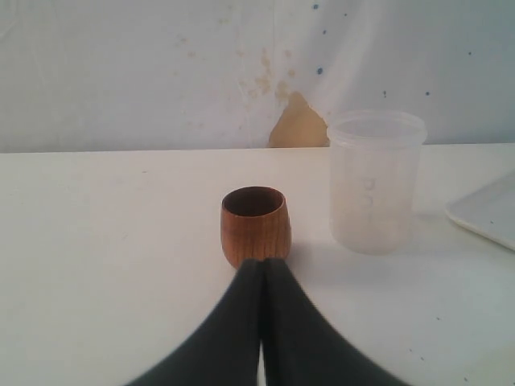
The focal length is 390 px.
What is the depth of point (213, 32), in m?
0.691
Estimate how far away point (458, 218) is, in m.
0.484
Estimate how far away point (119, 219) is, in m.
0.540
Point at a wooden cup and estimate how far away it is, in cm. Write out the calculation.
Pixel: (254, 224)
Edge pixels: (220, 231), (288, 219)
Size in the image = sqrt((288 - 220)^2 + (231 - 219)^2) = 69 px
Real size ≈ 6.9 cm
Distance from the camera = focal length * real size / size in the image = 390 * 6.9 / 69 = 39.0 cm
